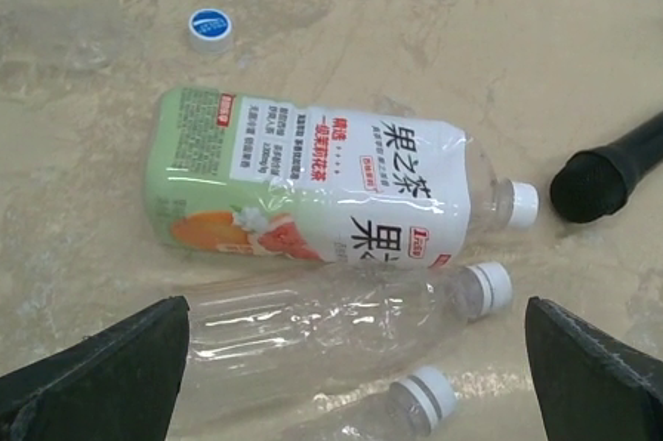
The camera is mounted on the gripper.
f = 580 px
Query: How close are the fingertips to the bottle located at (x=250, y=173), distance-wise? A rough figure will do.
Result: I estimate 163 mm.
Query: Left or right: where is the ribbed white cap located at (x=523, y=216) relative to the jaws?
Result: Right.
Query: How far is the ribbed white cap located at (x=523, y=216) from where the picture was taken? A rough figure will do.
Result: That's 352 mm.
